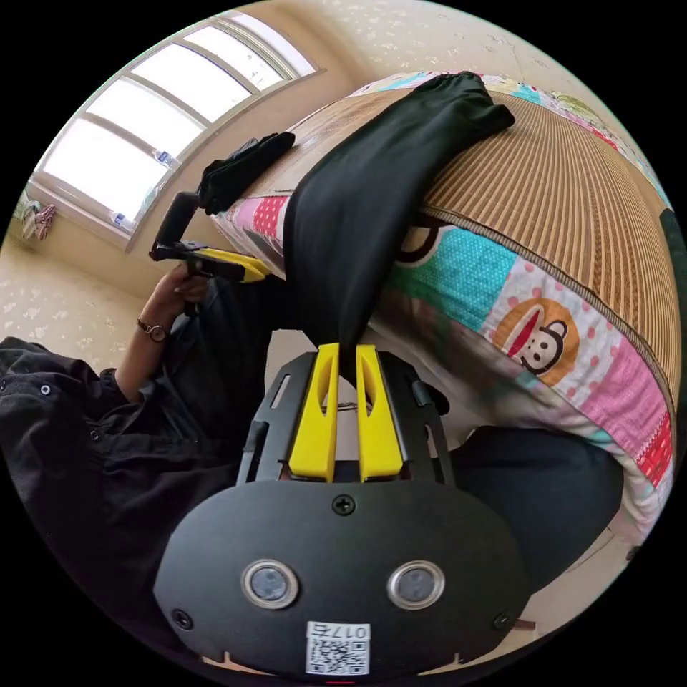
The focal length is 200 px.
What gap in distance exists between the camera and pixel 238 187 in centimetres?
40.9

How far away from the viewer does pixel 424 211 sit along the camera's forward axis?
143mm

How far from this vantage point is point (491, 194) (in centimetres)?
11.3
